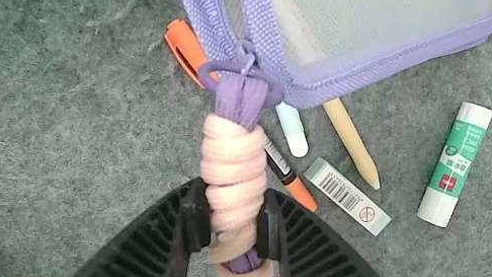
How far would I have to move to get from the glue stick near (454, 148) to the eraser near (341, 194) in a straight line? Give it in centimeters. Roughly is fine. 8 centimeters.
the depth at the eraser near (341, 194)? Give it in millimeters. 279 millimeters.
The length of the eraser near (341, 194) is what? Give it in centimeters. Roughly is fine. 6 centimeters.
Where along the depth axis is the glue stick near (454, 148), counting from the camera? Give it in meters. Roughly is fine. 0.30 meters.
